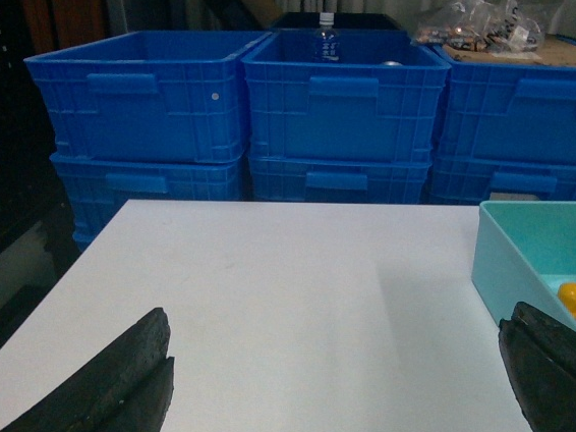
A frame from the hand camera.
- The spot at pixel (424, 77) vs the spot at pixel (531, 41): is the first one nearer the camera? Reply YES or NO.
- YES
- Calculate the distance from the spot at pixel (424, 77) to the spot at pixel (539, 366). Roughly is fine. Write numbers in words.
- twenty-three inches
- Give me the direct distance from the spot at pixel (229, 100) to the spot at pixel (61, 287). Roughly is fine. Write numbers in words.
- thirteen inches
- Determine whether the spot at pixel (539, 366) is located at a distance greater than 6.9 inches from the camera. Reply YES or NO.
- NO
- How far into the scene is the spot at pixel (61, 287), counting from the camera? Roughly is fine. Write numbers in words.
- nineteen inches
